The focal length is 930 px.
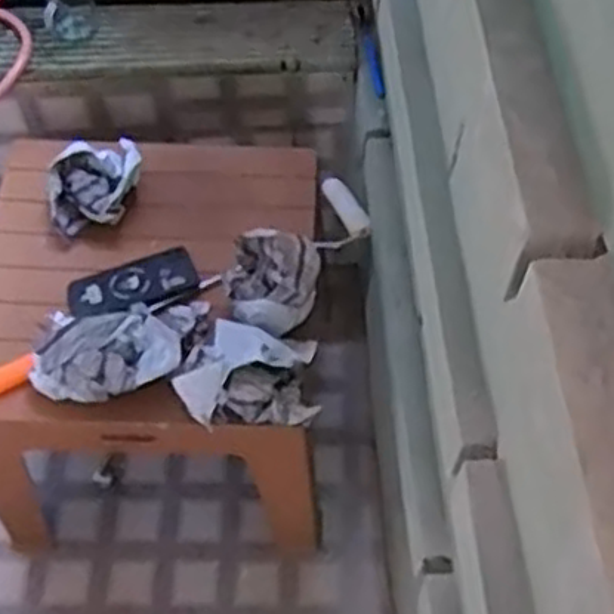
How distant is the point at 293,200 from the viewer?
135.9 cm

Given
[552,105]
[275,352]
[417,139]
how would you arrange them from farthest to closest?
[275,352]
[417,139]
[552,105]

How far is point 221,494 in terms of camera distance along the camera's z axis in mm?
1621

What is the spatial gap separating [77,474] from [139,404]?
1.644ft

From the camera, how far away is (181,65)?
1.43 m

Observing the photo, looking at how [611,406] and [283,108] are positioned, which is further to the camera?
[283,108]

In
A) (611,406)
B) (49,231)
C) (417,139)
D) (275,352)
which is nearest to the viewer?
(611,406)

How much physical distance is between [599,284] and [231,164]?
3.013 ft

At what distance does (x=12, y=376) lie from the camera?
1.18 m

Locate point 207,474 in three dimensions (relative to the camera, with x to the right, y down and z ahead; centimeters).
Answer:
(-16.9, 28.7, 162.2)

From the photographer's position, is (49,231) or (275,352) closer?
(275,352)

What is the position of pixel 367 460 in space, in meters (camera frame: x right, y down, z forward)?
(0.105, 0.265, 1.614)

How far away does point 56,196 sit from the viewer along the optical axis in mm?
1301

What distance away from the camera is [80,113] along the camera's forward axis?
145.9 centimetres

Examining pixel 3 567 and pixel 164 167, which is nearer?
pixel 164 167

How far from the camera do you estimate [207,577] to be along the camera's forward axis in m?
1.51

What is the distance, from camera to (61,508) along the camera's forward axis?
1.59 m

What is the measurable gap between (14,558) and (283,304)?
716 millimetres

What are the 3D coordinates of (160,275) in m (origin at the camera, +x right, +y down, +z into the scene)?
(-0.197, -0.042, 1.271)

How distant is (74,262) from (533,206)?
0.89m

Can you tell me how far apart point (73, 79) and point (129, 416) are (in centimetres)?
54.2

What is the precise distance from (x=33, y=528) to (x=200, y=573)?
27.1 centimetres

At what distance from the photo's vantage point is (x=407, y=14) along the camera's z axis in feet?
3.42
